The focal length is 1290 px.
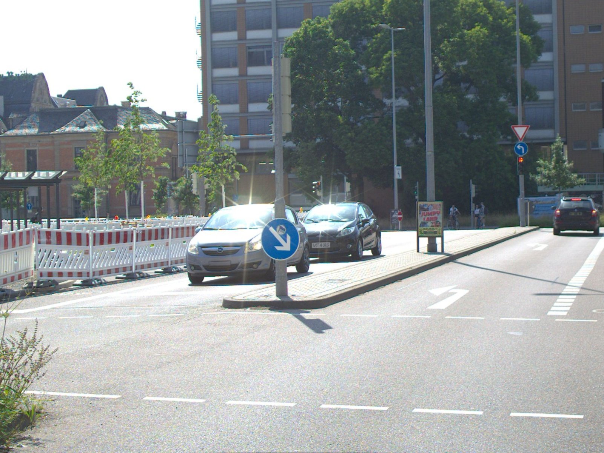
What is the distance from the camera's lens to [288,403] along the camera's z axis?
9.74 m

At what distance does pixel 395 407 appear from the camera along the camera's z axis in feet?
31.4

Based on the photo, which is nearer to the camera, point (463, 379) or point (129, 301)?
point (463, 379)

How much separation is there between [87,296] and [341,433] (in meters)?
13.7

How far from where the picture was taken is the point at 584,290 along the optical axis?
835 inches

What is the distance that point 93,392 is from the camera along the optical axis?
1023cm

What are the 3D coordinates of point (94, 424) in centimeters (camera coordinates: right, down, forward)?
(-141, 134, 879)

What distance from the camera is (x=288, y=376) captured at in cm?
1127

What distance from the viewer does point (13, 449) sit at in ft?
25.5

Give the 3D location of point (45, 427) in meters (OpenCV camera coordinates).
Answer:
(-1.69, 1.32, 8.54)

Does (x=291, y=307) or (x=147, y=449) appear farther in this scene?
(x=291, y=307)

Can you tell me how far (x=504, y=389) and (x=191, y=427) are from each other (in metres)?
3.00

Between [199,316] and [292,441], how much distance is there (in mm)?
8888

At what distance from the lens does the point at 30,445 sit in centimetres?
798

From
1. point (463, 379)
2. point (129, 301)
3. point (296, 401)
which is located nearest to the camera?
point (296, 401)

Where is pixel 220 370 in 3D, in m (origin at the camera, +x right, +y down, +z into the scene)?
(-0.74, 1.29, 11.65)

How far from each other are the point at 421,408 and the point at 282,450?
1958 millimetres

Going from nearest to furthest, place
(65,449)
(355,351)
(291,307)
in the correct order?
(65,449) < (355,351) < (291,307)

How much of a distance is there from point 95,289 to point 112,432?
15.4 meters

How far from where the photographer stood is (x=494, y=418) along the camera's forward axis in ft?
30.0

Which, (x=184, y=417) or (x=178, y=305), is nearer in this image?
(x=184, y=417)

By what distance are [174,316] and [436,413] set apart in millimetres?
8266

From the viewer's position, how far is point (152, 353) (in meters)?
12.9
